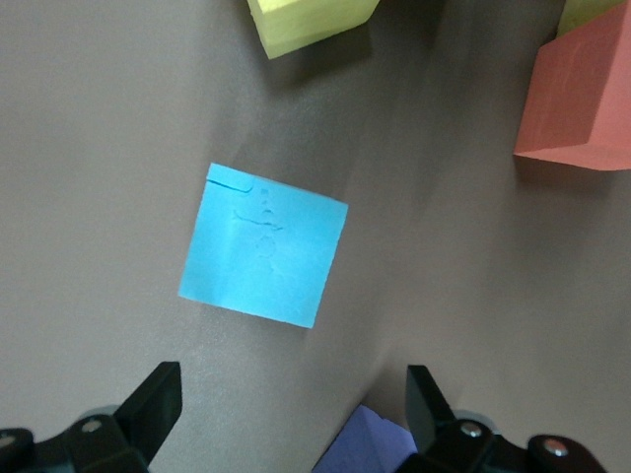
If the orange block @ (577,113) gets towed away from the middle of the image, which side goes last, left or right?
left

If the camera were centred on the yellow block @ (290,25) and should pan to centre the orange block @ (577,113), which pan direction would be an error, right or left?
left

If a banner gradually covered the image from the bottom up, which of the orange block @ (577,113) or the light blue block @ (266,236) would be hidden first?
the light blue block

